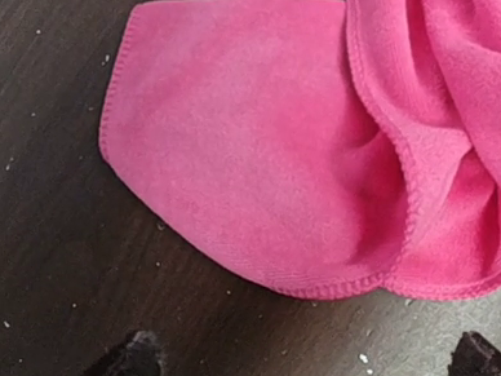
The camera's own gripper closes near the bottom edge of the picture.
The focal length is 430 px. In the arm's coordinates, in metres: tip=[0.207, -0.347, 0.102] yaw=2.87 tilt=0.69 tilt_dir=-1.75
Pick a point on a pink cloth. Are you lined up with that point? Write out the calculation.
Pink cloth: pixel (353, 146)
Going straight down, the gripper lands at: (319, 308)
Offset right in the image: about 0.015 m
Offset up in the image: about 0.072 m
Image right, in the arm's axes = (cos(yaw), sin(yaw)) = (cos(2.87), sin(2.87)) = (-0.963, 0.268)
Image up, in the arm's axes = (-sin(yaw), cos(yaw)) = (-0.268, -0.963)
Move = offset right * image right + offset up * image up = 0.015 * (-0.963, 0.268) + 0.072 * (-0.268, -0.963) = (-0.034, -0.065) m
Target = tip + move = (0.207, -0.347) + (-0.034, -0.065) = (0.173, -0.412) m
Distance to move = sqrt((-0.034)^2 + (-0.065)^2) = 0.073 m
Lined up (within 0.02 m)? 0.073 >= 0.02, so no
